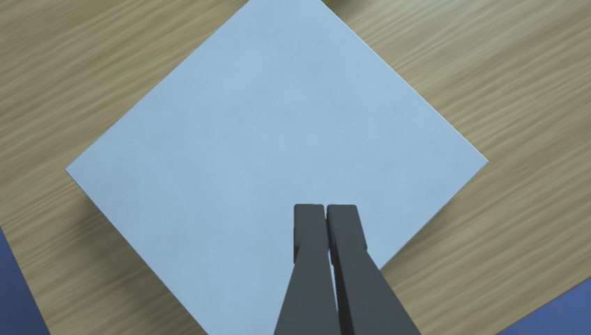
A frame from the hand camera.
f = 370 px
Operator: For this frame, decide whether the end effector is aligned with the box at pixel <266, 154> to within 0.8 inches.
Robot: nope
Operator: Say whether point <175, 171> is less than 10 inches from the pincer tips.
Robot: yep
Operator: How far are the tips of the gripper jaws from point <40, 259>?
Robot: The gap is 8.7 inches.
